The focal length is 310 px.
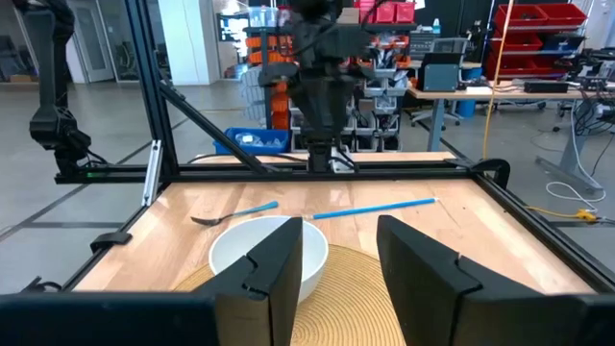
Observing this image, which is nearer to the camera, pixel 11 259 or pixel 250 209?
pixel 250 209

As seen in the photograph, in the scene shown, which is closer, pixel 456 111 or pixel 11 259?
pixel 11 259

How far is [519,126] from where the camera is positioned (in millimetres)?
3886

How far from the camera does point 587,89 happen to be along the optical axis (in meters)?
2.10

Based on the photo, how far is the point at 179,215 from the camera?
60.7 cm

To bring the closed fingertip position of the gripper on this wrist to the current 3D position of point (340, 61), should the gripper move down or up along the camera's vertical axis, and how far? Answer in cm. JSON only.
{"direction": "up", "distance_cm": 17.7}

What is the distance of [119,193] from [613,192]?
3808 millimetres

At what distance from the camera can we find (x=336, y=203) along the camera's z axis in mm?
642

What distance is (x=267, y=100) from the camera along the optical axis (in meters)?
2.58

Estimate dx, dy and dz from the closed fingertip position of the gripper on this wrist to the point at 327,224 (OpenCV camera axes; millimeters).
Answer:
(23, 75, 464)

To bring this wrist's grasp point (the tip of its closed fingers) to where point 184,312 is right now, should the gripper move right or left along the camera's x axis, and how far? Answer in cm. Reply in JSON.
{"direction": "left", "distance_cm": 2.5}

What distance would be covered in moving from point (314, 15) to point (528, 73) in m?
4.28

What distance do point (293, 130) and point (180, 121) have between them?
2.35 meters

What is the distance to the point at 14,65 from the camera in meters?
4.92

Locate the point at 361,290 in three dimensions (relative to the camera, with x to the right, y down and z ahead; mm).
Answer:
(71, 159, 419)

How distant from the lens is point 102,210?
2189 millimetres

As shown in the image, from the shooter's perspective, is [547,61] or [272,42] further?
[547,61]

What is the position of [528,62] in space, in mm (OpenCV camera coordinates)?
(2798, -1417, 3913)

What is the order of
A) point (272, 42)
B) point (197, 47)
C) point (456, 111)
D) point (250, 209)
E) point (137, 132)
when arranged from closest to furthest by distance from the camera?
point (250, 209) < point (272, 42) < point (137, 132) < point (456, 111) < point (197, 47)

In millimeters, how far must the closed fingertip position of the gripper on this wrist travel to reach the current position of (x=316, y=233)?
316

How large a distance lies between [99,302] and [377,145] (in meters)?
2.38

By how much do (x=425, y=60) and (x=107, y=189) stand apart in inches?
103.28

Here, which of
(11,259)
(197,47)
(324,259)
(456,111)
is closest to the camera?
(324,259)

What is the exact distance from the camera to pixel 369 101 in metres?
2.22

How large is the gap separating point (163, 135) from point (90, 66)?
6207 millimetres

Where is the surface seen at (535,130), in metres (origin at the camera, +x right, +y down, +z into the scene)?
(2.743, -0.528, 3.709)

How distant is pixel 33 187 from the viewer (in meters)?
2.53
